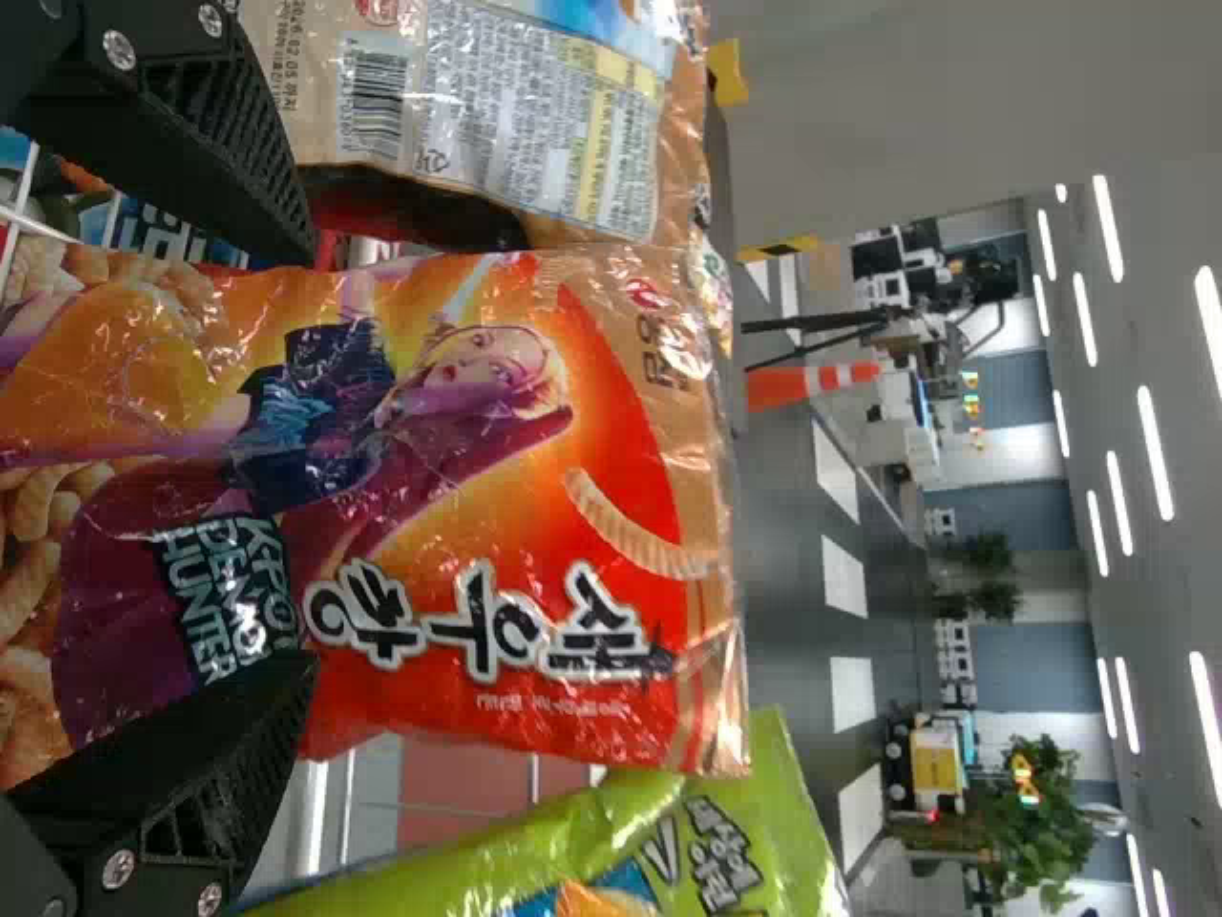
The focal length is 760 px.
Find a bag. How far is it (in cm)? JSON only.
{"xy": [455, 457], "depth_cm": 19.6}
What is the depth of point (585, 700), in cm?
19.5
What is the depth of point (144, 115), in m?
0.103
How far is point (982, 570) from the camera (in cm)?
641.5
